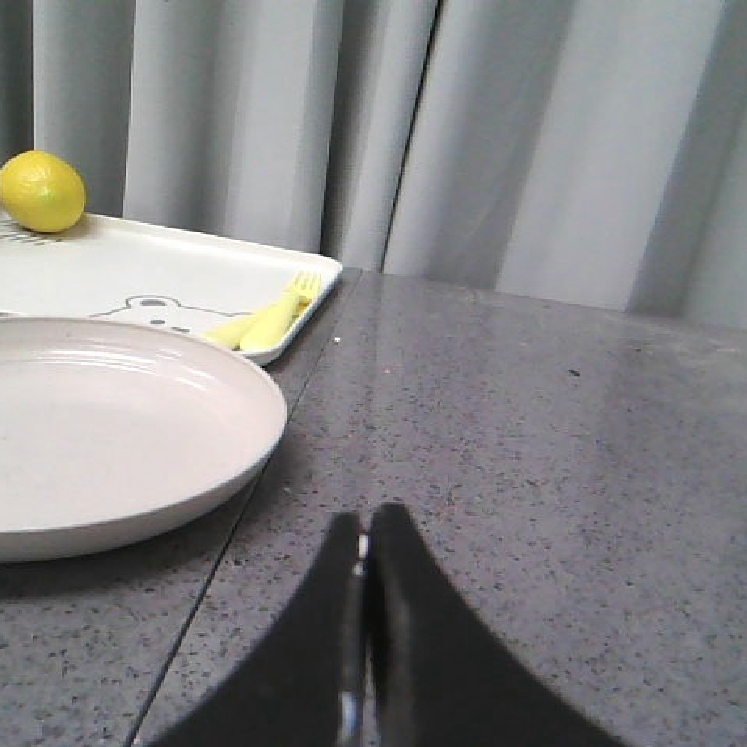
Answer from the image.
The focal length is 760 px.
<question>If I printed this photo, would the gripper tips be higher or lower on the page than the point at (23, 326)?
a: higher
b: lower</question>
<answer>b</answer>
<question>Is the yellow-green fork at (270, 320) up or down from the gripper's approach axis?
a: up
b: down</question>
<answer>b</answer>
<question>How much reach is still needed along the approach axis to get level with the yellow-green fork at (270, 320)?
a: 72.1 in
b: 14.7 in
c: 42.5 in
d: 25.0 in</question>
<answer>b</answer>
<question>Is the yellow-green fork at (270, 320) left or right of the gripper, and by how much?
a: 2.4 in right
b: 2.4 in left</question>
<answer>b</answer>
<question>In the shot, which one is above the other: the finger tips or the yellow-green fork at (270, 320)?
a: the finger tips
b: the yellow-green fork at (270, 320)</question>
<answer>b</answer>
